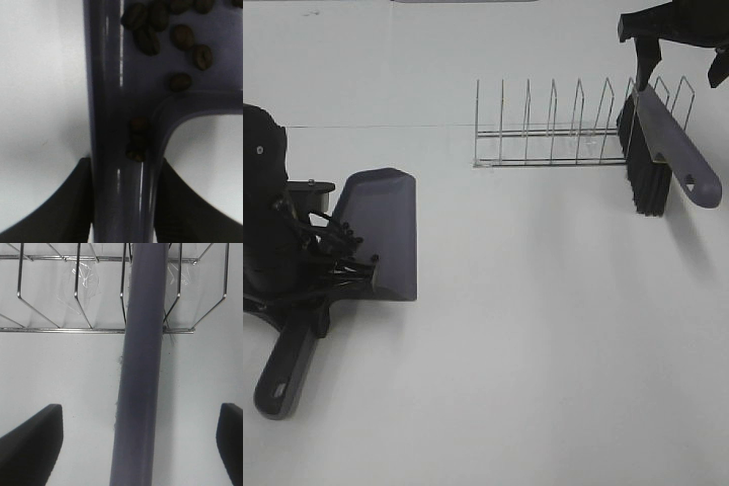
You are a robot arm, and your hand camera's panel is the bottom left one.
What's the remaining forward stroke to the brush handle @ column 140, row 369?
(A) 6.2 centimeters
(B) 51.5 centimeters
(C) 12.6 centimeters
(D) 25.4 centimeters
A
